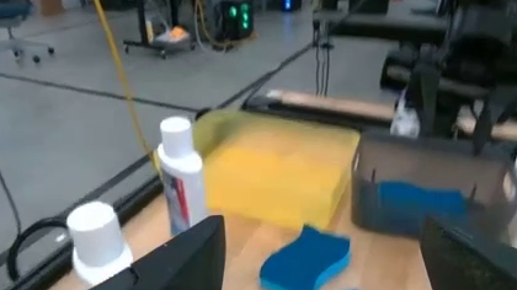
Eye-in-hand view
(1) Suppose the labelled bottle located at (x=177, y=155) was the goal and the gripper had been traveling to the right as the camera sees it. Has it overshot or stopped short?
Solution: overshot
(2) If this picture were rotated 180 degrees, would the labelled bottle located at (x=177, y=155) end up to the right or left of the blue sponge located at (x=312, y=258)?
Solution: right
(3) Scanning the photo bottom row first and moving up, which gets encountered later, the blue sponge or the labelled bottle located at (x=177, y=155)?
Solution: the labelled bottle
